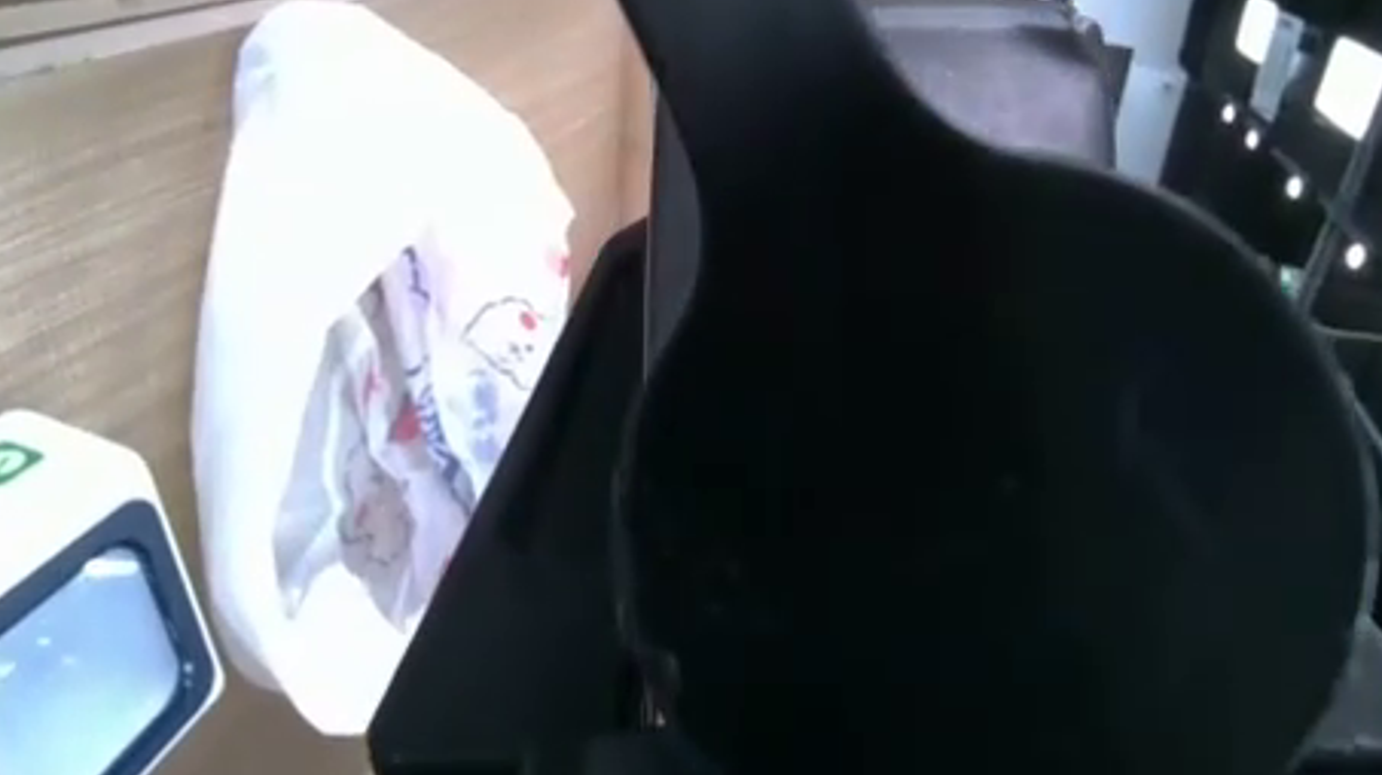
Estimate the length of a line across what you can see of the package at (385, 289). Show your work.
Real size ≈ 28.8 cm
Edges: (323, 730), (420, 47)
Size in the image = √((420 − 323)² + (730 − 47)²) = 690 px
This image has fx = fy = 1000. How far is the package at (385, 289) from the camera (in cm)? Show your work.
Distance from the camera = focal length × real size ÷ size in the image = 1000 × 28.8 ÷ 690 = 41.7 cm
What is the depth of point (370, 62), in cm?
39.9
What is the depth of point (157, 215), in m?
0.373
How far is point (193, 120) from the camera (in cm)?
38.1
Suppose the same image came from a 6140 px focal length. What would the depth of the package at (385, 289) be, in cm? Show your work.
Distance from the camera = focal length × real size ÷ size in the image = 6140 × 28.8 ÷ 690 = 256.3 cm
